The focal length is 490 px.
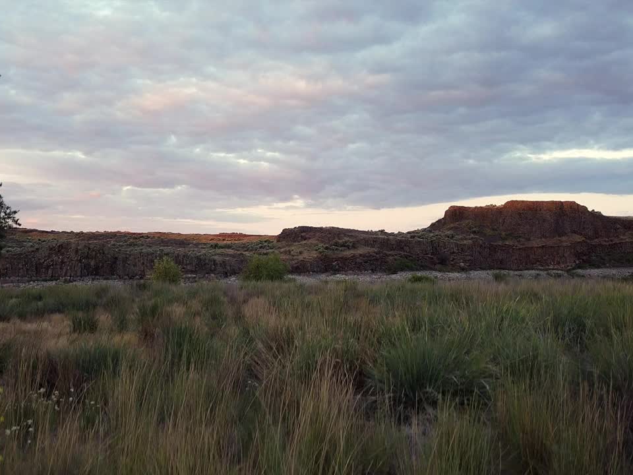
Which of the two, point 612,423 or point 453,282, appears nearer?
point 612,423

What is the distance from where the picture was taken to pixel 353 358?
4.62 metres

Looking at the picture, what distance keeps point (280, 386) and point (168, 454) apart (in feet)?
5.34

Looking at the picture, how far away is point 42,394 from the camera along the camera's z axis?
3617mm

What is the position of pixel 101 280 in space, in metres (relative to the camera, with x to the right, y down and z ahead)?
(-12.76, 2.53, 28.64)

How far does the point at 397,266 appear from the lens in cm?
4209

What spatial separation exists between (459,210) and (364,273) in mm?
38576

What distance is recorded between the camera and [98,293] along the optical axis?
14772 millimetres

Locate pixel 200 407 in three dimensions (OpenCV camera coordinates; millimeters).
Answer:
(-729, 1061, 3034)

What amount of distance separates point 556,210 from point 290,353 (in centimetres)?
7347

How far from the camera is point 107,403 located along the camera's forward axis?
3.88 meters

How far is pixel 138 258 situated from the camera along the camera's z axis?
32158 mm

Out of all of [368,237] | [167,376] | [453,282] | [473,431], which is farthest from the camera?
[368,237]

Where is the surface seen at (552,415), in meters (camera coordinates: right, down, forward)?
(1.39, 1.05, 2.92)

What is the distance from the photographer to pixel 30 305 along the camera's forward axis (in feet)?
39.7

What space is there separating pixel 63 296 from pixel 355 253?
30629 millimetres

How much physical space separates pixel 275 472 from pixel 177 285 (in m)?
15.9

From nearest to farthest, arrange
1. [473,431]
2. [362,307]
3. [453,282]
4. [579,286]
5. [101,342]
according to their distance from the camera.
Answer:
[473,431] < [101,342] < [362,307] < [579,286] < [453,282]

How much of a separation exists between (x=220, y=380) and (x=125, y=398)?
93 cm

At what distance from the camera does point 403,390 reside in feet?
13.0

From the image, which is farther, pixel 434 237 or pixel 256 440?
pixel 434 237

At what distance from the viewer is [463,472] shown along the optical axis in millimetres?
2414

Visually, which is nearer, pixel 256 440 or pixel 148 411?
pixel 256 440
